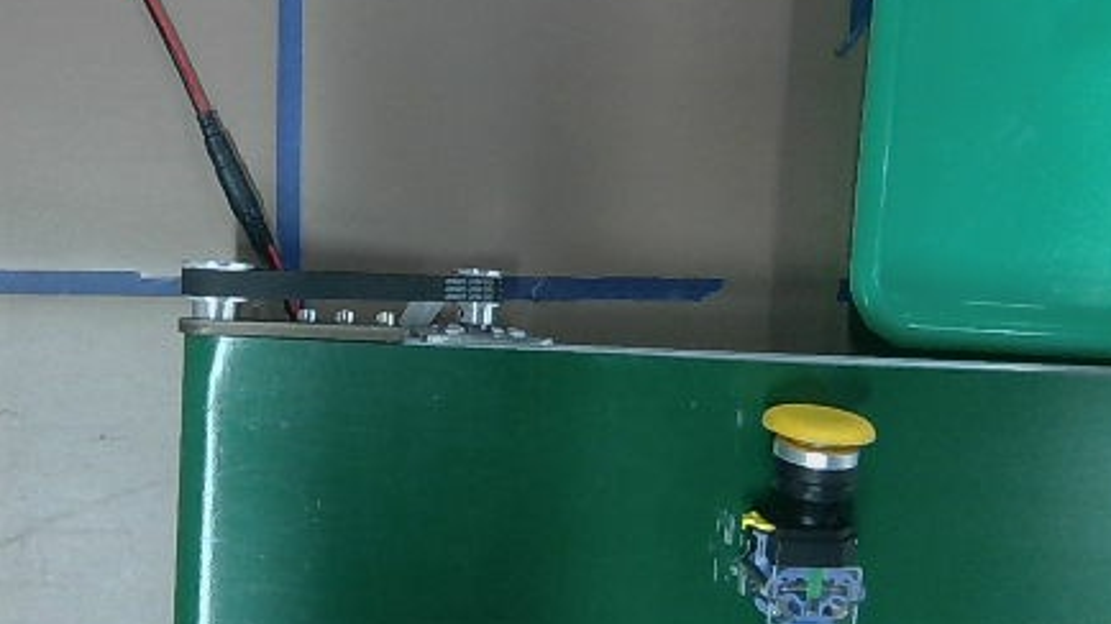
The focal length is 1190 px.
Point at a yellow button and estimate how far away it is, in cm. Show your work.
Pixel: (812, 425)
Opposite edges: (766, 427), (874, 427)
Apparent size = 874 − 766 = 108 px
Actual size ≈ 3.8 cm
Depth = focal length × actual size ÷ apparent size = 1190 × 3.8 ÷ 108 = 41.9 cm
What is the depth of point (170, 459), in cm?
50.0
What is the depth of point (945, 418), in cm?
44.8
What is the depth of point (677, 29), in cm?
50.4
